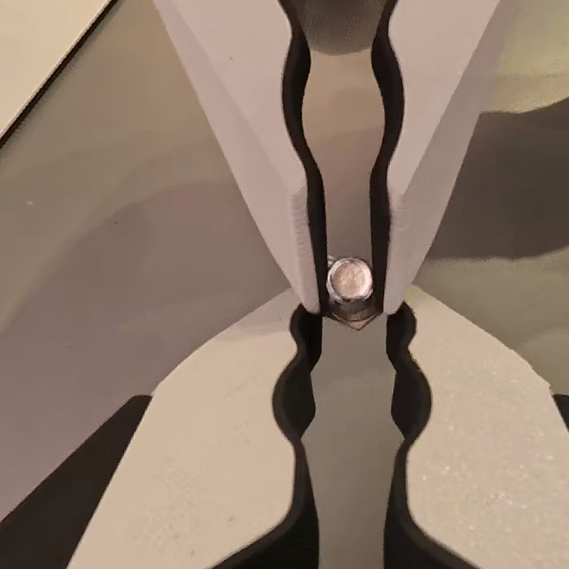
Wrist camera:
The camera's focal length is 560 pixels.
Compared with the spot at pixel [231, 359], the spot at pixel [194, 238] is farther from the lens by 5.0 inches.
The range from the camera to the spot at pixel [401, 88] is 3.9 inches.
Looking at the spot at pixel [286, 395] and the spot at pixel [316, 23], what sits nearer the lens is the spot at pixel [286, 395].
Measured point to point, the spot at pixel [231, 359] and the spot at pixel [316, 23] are 4.4 inches apart.
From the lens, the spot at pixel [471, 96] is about 4.0 inches away.
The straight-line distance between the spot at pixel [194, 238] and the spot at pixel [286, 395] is 5.7 inches.
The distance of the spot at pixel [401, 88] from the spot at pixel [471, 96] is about 0.5 inches.
